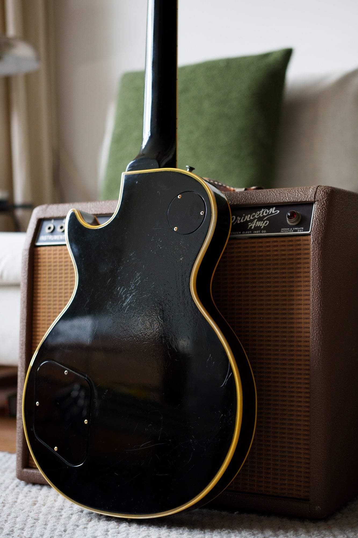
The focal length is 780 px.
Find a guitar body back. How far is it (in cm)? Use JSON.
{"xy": [144, 359], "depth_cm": 99.9}
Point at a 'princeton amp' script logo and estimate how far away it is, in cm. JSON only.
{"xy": [256, 218], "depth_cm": 104.9}
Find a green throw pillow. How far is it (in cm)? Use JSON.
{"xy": [210, 119], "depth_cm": 160.1}
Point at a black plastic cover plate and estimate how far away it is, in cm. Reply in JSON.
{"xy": [62, 411], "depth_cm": 103.7}
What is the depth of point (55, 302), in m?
1.166
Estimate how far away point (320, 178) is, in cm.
155.7
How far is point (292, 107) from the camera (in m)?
1.618
